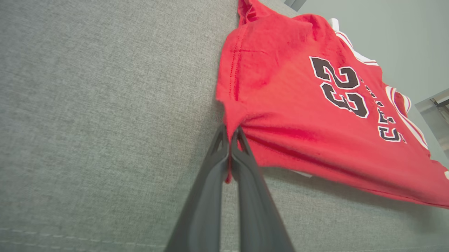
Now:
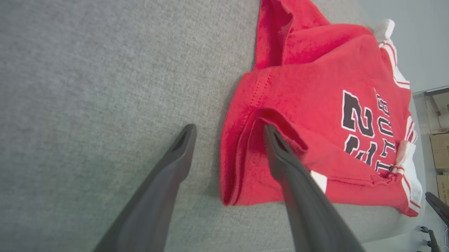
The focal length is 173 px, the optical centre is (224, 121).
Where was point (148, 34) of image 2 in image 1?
[153, 61]
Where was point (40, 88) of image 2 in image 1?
[82, 94]
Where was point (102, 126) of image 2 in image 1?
[121, 119]
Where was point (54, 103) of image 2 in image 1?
[90, 104]
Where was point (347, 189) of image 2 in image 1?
[353, 179]
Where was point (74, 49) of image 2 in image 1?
[105, 71]
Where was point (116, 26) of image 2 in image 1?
[132, 57]
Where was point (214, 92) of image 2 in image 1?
[204, 96]
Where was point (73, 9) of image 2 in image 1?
[105, 50]
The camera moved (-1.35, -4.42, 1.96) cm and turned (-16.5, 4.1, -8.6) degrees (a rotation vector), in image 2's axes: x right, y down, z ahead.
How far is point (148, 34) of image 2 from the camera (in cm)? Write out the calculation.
Match in image 1: (153, 61)
Lens distortion: small
Corrected for the turn = (153, 61) rotated by (16.5, -4.1, 8.6) degrees = (140, -21)
Disparity in y = -21 - 34 = -55 px
Pixels from centre = -21 - 121 = -142 px
Depth = (focal length * move down - pixels from centre * move ahead) / disparity = (173 * (-4.42) - (-142) * 1.96) / (-55) = (-764.66 - (-278.32)) / (-55) = -486.34 / (-55) = 8.8 cm
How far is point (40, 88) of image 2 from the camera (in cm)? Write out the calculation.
Match in image 1: (82, 94)
Lens distortion: too large to triangulate
Depth by eye: about 6.8 cm
